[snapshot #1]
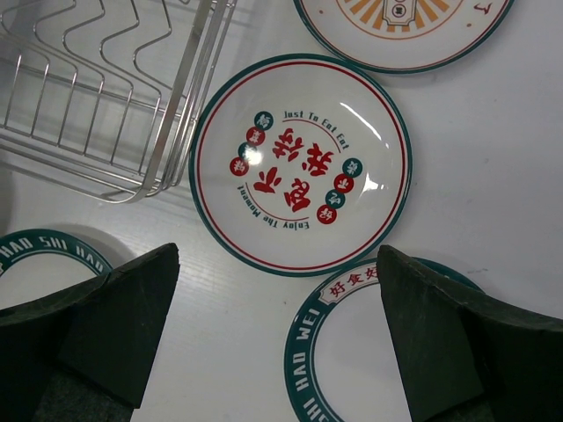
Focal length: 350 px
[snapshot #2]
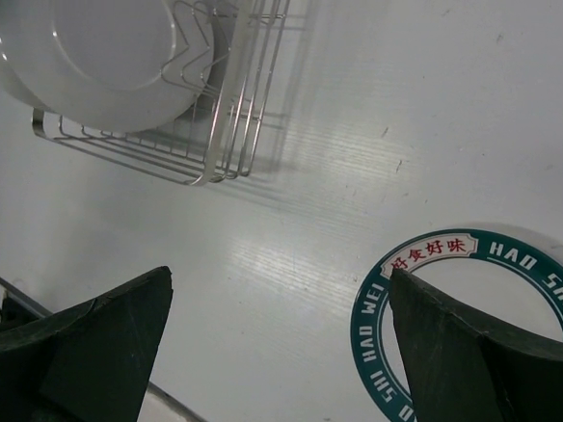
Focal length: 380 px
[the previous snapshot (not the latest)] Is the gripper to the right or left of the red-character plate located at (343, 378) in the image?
left

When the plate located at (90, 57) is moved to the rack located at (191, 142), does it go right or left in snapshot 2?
right

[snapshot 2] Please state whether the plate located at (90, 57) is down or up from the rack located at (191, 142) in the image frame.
up

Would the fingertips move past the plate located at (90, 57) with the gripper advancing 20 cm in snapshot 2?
no

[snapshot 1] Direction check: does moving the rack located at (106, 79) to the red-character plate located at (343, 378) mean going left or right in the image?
right

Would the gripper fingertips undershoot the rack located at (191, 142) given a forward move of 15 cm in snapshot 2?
yes

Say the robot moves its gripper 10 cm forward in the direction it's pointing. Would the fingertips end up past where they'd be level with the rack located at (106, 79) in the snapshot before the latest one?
no

